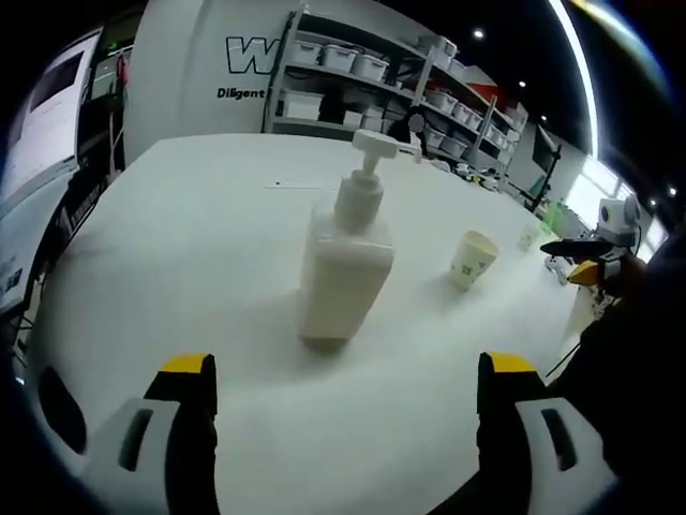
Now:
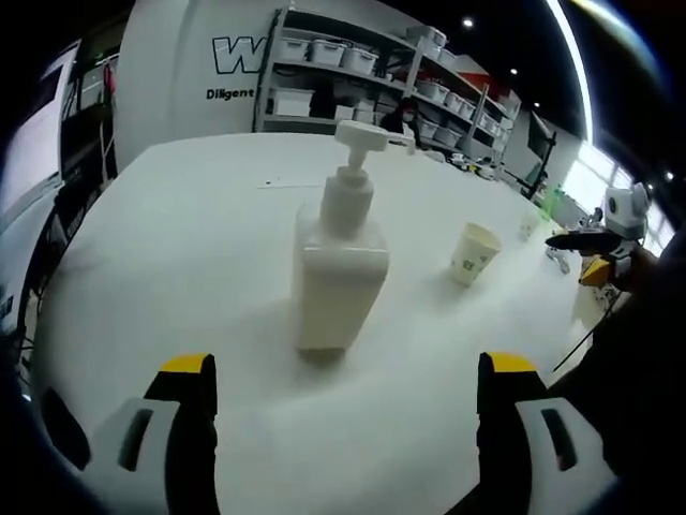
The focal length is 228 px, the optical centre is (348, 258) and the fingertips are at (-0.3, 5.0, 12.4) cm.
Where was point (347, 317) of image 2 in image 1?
[353, 307]
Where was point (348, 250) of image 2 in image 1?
[358, 244]
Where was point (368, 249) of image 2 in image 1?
[376, 244]
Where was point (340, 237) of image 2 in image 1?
[351, 232]
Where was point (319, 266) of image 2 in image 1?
[331, 257]
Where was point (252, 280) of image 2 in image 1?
[259, 274]
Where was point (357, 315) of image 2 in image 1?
[362, 307]
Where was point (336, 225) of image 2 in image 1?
[348, 221]
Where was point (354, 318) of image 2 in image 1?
[359, 309]
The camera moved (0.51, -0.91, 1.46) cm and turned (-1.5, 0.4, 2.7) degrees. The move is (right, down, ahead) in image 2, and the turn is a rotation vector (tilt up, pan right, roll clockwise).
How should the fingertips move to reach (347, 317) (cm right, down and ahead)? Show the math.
In image 1: (353, 307)
Lens distortion: small
Corrected for the turn = (353, 307) rotated by (1.5, -0.4, -2.7) degrees = (354, 301)
Shift in y = 301 - 317 = -16 px
Pixels from centre = 301 - 258 = 43 px
Depth = (focal length * move down - pixels from centre * move ahead) / shift = (228 * (-0.91) - 43 * 1.46) / (-16) = (-207.48 - 62.78) / (-16) = -270.26 / (-16) = 16.9 cm
Right of the camera = (x - centre x) * depth / focal length = (347 - 348) * 16.9 / 228 = -0.1 cm
Down from the camera = (y - centre y) * depth / focal length = (317 - 258) * 16.9 / 228 = 4.4 cm
Offset = (right, down, depth) - fingertips = (-0.1, 4.4, 16.9) - (-0.3, 5.0, 12.4) = (0.2, -0.6, 4.5) cm
If I closed now, would that point be between the fingertips? no
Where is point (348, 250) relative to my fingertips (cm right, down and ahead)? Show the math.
In image 1: (358, 244)
Lens distortion: small
Corrected for the turn = (358, 244) rotated by (1.5, -0.4, -2.7) degrees = (356, 238)
Shift in y = 238 - 250 = -12 px
Pixels from centre = 238 - 258 = -20 px
Depth = (focal length * move down - pixels from centre * move ahead) / shift = (228 * (-0.91) - (-20) * 1.46) / (-12) = (-207.48 - (-29.2)) / (-12) = -178.28 / (-12) = 14.9 cm
Right of the camera = (x - centre x) * depth / focal length = (348 - 348) * 14.9 / 228 = 0.0 cm
Down from the camera = (y - centre y) * depth / focal length = (250 - 258) * 14.9 / 228 = -0.5 cm
Offset = (right, down, depth) - fingertips = (0.0, -0.5, 14.9) - (-0.3, 5.0, 12.4) = (0.3, -5.5, 2.5) cm
If I closed now, would that point be between the fingertips? no
